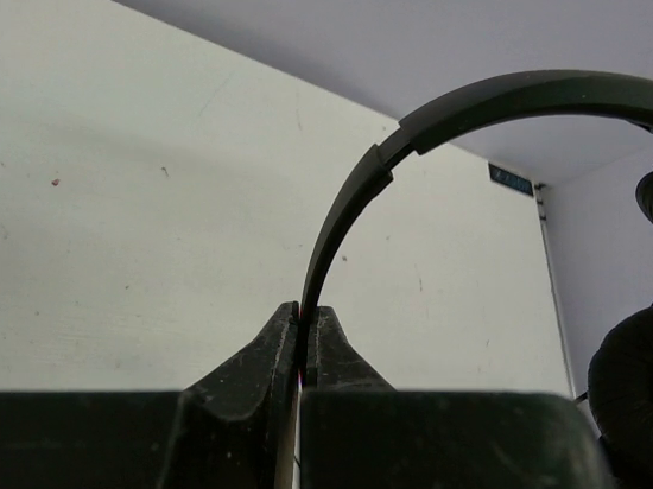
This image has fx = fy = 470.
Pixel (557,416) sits 33 mm from the camera.
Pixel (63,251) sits 366 mm from the camera.
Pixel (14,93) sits 385 mm from the camera.
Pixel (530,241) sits 724 mm from the camera.
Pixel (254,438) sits 56 mm from the camera.
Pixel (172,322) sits 394 mm from the camera.
